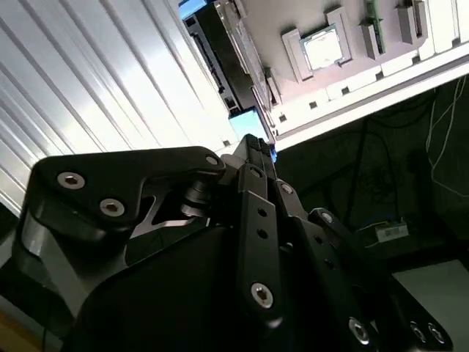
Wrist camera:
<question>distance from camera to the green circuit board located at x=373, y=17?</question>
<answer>about 274mm</answer>
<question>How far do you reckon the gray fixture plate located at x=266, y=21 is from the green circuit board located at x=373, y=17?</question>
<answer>about 103mm</answer>
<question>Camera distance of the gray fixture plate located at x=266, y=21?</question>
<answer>about 296mm</answer>
